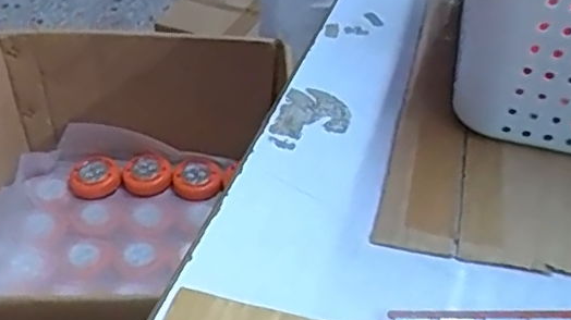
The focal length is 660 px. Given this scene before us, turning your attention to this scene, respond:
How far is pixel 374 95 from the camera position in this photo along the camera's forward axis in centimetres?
38.4

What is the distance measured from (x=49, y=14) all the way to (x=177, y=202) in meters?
1.478

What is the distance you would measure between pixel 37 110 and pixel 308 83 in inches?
23.64

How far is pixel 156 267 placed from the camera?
0.817 metres

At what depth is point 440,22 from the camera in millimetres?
460

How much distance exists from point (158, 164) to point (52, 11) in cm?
145.1

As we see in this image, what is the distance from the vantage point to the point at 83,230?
2.815ft

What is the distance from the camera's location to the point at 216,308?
0.264 m

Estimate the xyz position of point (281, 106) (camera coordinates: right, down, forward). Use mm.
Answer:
(-2, -31, 376)

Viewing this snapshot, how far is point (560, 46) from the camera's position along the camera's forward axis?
0.306 metres

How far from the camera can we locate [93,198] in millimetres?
901

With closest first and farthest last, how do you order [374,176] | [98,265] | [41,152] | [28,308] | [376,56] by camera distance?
1. [374,176]
2. [376,56]
3. [28,308]
4. [98,265]
5. [41,152]

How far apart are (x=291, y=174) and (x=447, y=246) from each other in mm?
86

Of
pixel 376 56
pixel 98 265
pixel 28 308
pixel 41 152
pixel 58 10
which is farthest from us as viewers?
pixel 58 10

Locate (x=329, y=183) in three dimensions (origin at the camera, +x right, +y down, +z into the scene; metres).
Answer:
(0.022, 0.012, 0.331)

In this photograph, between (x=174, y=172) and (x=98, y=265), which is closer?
(x=98, y=265)

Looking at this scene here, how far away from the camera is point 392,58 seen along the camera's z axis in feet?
1.412

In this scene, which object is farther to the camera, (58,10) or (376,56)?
(58,10)

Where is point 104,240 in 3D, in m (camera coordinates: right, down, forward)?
(-0.232, 0.102, 0.842)

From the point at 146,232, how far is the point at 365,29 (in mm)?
509

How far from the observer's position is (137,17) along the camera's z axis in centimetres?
222.3

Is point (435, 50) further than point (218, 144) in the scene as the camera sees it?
No

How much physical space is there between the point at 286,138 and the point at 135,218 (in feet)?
1.858
